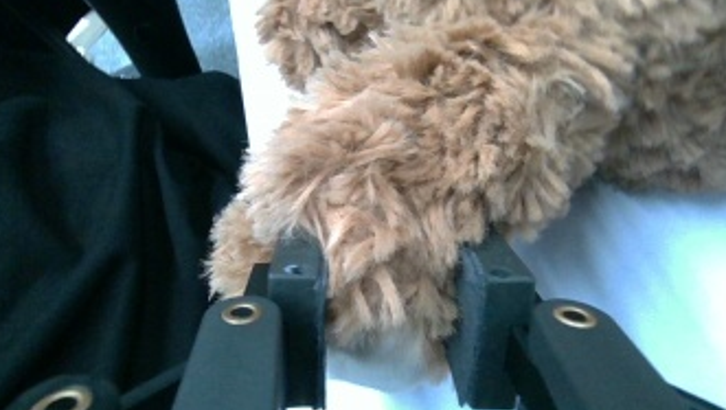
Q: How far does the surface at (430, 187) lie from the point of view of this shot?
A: 8.5 cm.
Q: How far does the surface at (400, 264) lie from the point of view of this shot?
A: 8.4 cm.
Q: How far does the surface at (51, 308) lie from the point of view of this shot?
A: 20.4 cm.
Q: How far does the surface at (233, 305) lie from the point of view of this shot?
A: 7.1 cm.
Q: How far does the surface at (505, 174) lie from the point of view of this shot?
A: 8.8 cm.
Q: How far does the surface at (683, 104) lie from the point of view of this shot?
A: 10.8 cm.
